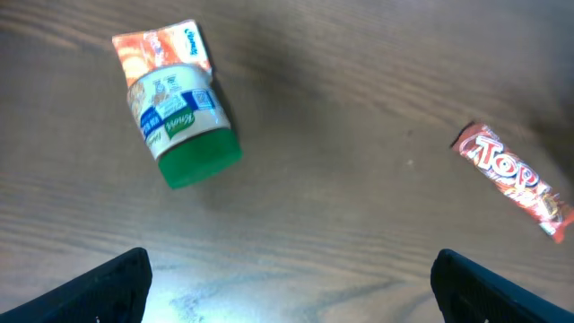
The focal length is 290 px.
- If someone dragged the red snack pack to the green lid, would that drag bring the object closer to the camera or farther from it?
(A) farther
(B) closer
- (B)
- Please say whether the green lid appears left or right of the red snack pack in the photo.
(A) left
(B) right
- (A)
